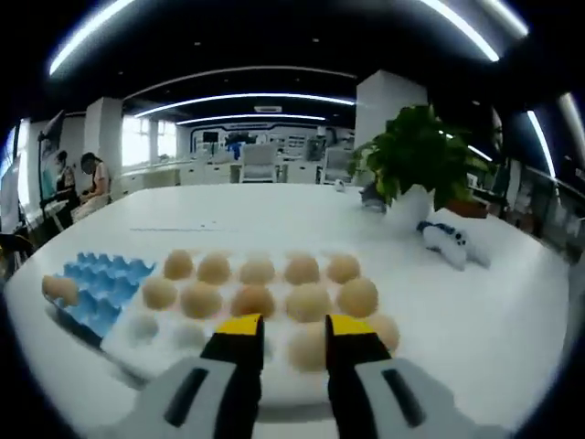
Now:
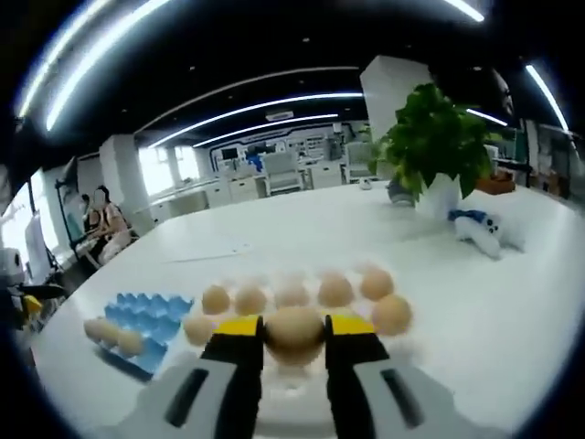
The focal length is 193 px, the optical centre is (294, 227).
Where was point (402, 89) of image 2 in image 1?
[396, 105]
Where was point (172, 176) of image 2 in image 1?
[149, 150]
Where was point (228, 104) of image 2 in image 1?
[221, 87]
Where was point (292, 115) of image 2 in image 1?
[280, 110]
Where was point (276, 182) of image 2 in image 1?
[250, 172]
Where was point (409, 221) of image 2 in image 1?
[379, 225]
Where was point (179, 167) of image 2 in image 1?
[158, 142]
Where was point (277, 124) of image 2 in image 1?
[263, 117]
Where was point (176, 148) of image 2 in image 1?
[160, 122]
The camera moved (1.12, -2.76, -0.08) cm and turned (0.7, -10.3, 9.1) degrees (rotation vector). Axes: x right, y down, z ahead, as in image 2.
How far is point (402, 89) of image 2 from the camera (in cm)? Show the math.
In image 1: (396, 105)
Lens distortion: too large to triangulate
Depth ≈ 205.1 cm
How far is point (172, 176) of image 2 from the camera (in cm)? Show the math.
In image 1: (149, 150)
Lens distortion: too large to triangulate
Depth ≈ 528.4 cm
